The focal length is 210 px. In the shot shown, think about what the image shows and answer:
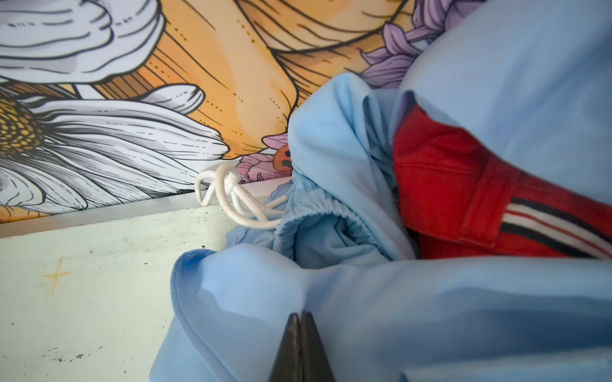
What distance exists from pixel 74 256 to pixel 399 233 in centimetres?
33.5

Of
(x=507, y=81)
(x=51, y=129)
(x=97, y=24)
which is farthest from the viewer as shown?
(x=51, y=129)

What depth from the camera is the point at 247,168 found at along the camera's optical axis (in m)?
0.228

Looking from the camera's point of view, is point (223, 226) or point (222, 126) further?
point (223, 226)

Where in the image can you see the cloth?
[430,314]

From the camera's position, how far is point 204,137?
0.584 ft

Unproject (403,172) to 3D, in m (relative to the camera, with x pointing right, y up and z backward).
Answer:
(0.063, 0.017, -0.132)

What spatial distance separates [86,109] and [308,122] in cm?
14.9

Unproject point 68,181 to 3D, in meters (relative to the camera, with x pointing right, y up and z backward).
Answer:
(-0.242, 0.020, -0.223)

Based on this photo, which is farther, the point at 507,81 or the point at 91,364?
the point at 91,364

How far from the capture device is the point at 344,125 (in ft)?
0.438

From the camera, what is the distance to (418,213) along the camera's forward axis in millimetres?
126

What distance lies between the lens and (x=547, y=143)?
0.267 ft

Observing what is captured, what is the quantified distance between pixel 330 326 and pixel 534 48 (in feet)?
0.409

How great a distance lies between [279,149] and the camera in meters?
0.203

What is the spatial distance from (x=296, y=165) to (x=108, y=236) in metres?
0.240

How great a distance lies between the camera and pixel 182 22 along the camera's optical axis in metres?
0.103

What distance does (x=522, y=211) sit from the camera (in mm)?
92
